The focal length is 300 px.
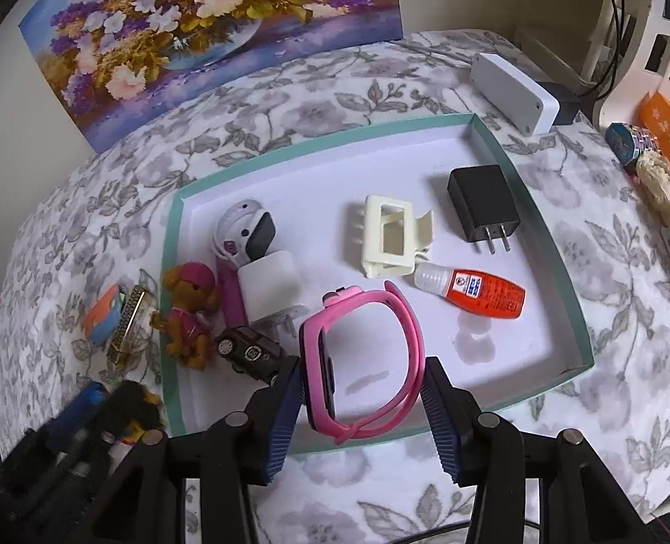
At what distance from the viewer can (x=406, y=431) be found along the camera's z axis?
15.8cm

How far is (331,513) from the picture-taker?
0.154m

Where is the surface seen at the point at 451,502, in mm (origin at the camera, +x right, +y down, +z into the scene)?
(75, 154, 142)

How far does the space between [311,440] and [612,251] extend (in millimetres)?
295

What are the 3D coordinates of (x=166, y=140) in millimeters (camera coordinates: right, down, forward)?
(-248, -191, 351)

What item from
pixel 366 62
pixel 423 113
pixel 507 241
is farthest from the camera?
pixel 366 62

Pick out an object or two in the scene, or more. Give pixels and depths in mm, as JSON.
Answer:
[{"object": "white box", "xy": [513, 90], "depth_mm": 222}, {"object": "pink watch", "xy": [363, 353], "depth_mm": 192}]

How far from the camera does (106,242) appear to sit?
0.303 metres

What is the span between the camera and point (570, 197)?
8.05 inches

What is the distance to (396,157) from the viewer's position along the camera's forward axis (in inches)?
9.79

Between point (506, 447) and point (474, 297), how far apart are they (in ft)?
0.418

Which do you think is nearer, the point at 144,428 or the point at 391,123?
the point at 144,428

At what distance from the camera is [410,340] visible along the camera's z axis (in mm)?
115

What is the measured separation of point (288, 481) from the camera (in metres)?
0.169

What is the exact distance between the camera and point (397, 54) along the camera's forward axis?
0.328 metres

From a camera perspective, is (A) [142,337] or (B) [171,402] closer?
(B) [171,402]

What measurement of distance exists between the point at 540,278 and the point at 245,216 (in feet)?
0.815

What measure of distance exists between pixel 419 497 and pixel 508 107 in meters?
0.365
